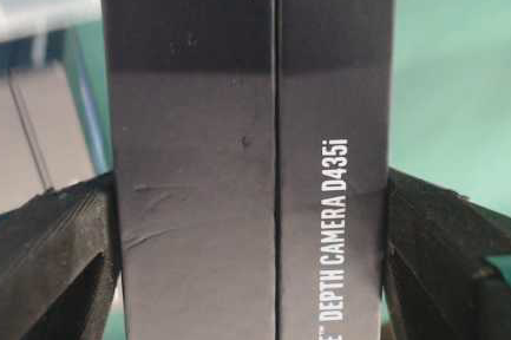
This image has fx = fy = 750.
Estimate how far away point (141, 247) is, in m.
0.15
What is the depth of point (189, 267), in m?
0.15
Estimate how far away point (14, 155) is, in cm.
33.7
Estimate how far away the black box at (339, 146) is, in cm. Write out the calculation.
Real span: about 2.1 cm
Edge pixels: (279, 146), (386, 146)
Span in the image = 386 - 279 = 107 px
Distance from the camera = focal length * real span / span in the image = 750 * 2.1 / 107 = 14.7 cm
